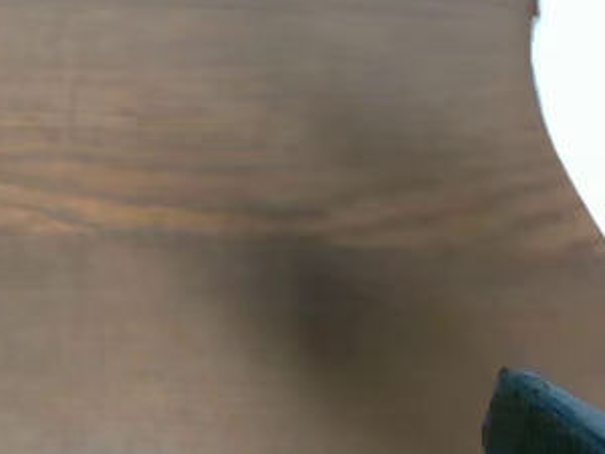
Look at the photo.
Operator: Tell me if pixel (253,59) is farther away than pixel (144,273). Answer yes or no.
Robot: Yes
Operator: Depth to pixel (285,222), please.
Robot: 16.1 in
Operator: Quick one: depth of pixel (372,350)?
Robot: 15.0 in
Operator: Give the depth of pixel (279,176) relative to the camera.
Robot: 16.7 in
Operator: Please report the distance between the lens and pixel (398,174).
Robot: 17.1 in
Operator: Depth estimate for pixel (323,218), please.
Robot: 16.3 in
